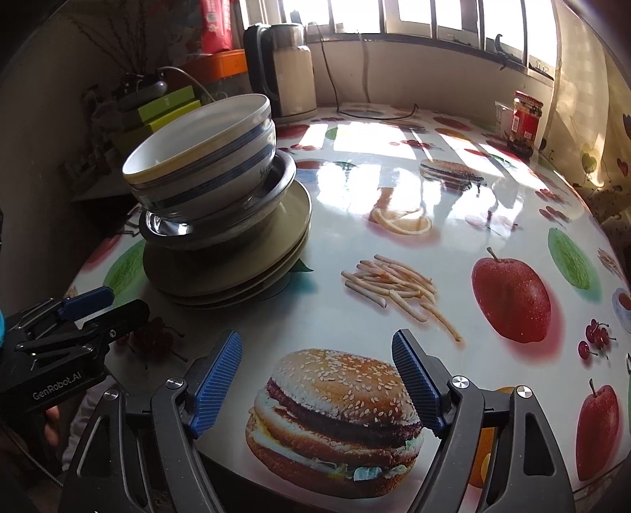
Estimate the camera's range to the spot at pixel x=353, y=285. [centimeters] 16.5 cm
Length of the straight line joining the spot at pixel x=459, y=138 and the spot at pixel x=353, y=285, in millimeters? 402 mm
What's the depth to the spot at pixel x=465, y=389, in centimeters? 6.4 cm
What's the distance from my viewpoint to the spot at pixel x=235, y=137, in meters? 0.107 m
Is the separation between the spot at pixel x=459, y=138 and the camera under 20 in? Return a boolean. true
